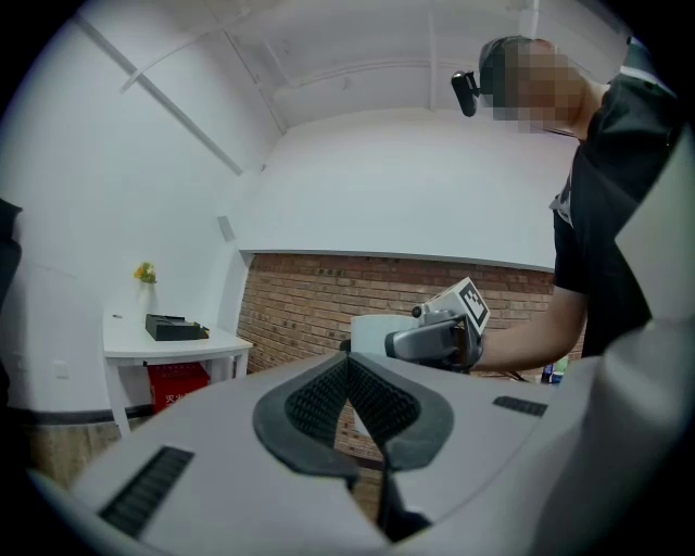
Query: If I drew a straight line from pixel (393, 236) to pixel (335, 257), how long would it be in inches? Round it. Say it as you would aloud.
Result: sixteen inches
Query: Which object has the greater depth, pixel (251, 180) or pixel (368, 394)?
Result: pixel (251, 180)
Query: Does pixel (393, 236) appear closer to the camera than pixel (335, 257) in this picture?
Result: yes
